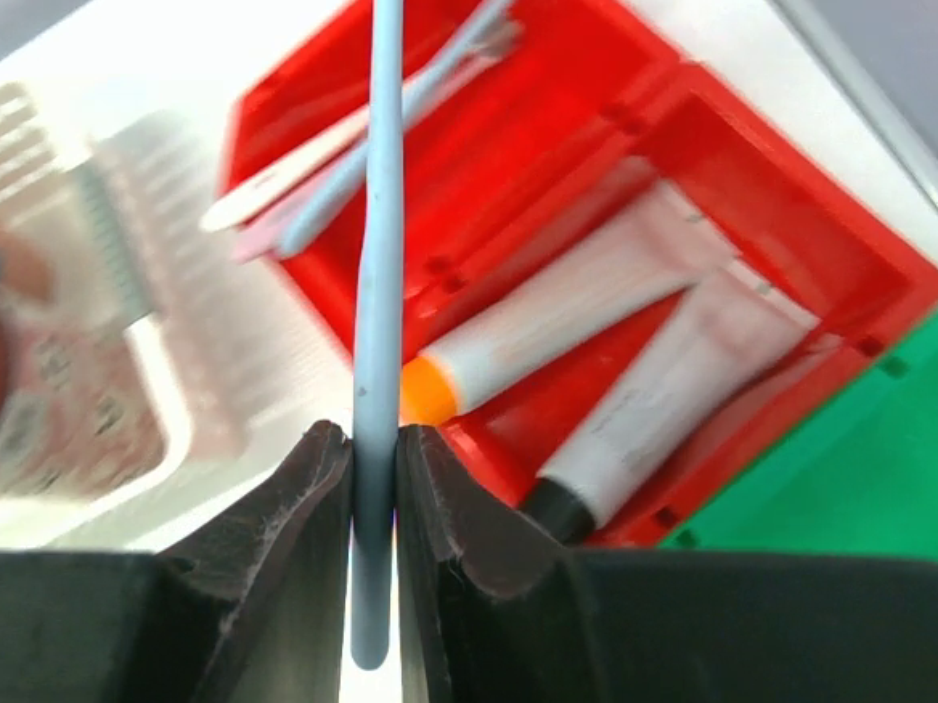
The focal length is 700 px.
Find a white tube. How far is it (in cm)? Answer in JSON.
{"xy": [738, 325], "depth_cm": 29.5}
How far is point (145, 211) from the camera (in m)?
0.39
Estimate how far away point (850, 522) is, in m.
0.29
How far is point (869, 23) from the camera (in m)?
0.35
